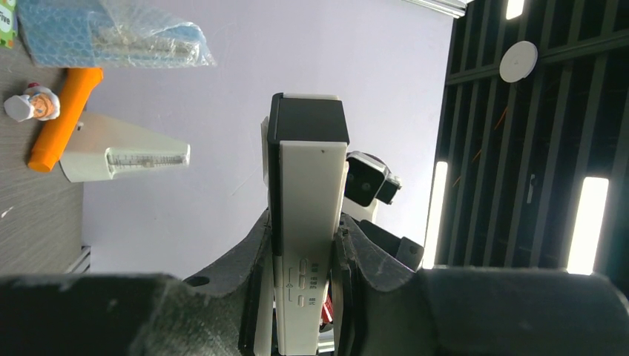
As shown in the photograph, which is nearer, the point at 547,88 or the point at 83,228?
the point at 83,228

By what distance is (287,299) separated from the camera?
135mm

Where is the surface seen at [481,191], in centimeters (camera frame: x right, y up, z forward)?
(114.4, -8.9, 218.1)

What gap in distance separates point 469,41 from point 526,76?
0.72 m

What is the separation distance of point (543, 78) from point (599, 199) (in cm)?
73.1

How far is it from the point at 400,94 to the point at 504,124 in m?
1.54

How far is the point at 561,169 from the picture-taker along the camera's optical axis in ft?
5.77

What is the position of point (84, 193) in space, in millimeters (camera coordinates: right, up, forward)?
(-499, -33, 688)

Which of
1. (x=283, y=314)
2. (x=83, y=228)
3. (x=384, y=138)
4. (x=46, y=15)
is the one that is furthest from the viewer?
(x=384, y=138)

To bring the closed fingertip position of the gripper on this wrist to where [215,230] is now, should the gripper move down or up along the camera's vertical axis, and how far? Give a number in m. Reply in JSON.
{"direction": "down", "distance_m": 0.110}

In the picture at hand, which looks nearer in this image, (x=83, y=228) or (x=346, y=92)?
(x=83, y=228)

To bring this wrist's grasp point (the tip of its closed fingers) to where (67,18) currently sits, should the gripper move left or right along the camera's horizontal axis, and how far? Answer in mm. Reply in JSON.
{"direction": "left", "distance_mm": 294}

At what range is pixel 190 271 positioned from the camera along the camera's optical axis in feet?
2.60

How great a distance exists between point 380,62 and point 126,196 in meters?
0.73

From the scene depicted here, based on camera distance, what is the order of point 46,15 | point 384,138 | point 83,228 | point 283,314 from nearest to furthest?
1. point 283,314
2. point 46,15
3. point 83,228
4. point 384,138

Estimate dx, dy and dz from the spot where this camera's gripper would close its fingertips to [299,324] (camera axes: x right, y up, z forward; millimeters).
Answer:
(-4, -51, 3)

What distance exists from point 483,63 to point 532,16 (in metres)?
0.37

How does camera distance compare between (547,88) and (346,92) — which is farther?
(547,88)

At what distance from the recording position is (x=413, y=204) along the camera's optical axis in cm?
100.8

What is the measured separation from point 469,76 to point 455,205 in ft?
3.13

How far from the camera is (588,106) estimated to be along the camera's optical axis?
1.62 metres

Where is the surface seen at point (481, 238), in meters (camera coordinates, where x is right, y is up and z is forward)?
(1.185, -0.423, 2.258)

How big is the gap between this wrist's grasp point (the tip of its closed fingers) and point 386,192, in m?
0.17

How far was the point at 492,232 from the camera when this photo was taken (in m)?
2.07

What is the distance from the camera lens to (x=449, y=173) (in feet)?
8.24

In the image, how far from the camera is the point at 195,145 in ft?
2.48

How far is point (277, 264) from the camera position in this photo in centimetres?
11.9
